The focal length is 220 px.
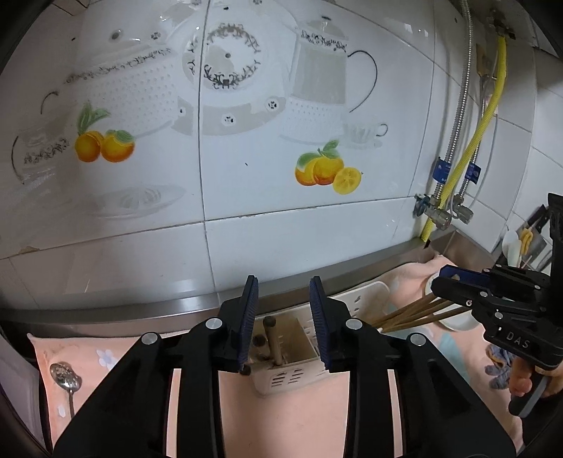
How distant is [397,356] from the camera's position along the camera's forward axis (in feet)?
0.199

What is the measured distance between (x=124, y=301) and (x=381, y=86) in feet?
1.405

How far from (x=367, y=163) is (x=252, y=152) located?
6.03 inches

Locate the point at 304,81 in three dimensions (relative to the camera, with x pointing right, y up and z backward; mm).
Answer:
(21, 141, -175)

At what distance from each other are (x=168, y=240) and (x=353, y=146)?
23.6cm

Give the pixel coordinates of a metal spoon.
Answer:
(66, 380)

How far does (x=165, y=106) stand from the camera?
0.463ft

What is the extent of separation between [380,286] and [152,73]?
0.352 m

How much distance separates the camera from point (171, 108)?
0.144 meters

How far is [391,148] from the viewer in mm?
262

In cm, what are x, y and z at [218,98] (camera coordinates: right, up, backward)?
(-5.6, 11.1, -15.7)

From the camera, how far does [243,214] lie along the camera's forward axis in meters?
0.231

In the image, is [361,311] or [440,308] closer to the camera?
[440,308]

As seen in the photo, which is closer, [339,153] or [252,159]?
[252,159]

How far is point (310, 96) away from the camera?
7.31 inches

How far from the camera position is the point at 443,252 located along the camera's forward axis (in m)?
0.515

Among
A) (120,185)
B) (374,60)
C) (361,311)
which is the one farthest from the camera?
(361,311)

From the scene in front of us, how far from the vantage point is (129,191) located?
0.539 feet

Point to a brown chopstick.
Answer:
[273,338]

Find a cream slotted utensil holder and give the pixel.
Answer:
(299, 355)
